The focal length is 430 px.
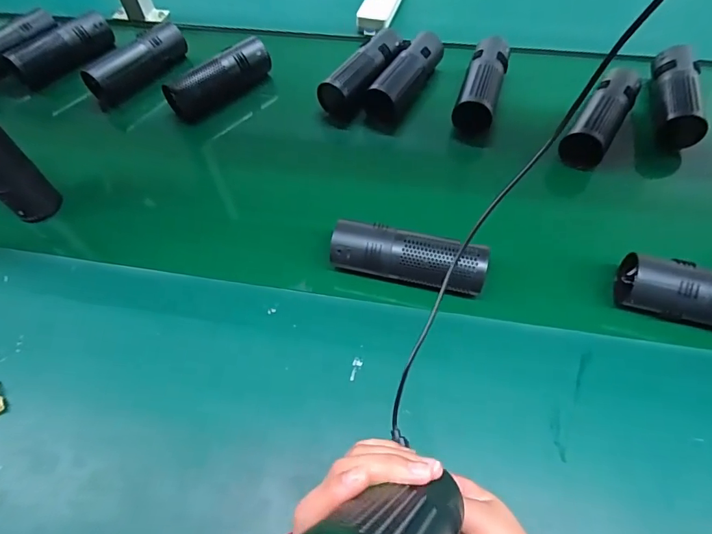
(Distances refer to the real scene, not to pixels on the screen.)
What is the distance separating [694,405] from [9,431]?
62.6cm

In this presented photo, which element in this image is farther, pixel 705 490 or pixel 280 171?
pixel 280 171

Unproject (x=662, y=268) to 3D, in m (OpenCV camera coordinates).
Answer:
(0.304, 0.002, 0.429)

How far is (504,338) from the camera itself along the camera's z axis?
42.2 centimetres

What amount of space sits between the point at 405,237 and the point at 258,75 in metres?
0.418

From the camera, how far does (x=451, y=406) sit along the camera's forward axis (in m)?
0.394

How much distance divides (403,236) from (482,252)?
8.1 centimetres

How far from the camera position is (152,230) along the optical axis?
2.385ft

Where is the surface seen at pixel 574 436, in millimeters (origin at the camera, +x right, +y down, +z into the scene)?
(194, 150, 384)

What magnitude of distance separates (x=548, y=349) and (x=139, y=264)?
2.081ft

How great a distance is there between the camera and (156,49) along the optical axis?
69.2 centimetres

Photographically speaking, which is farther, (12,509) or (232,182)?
(232,182)

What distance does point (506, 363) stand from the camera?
411mm

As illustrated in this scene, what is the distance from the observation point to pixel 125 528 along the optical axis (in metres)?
0.358

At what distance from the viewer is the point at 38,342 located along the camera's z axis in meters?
0.447

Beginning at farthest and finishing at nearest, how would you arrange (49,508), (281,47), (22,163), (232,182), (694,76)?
(232,182) → (281,47) → (694,76) → (22,163) → (49,508)

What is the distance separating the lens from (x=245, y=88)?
0.691 metres

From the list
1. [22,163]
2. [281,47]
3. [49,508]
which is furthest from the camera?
[281,47]

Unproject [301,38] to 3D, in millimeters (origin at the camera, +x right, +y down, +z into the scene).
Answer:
(-91, -383, 725)

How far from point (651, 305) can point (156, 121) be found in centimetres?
70.2

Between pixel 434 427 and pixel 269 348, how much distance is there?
179mm

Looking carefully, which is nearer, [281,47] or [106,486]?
[106,486]

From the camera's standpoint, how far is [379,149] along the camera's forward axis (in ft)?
2.269
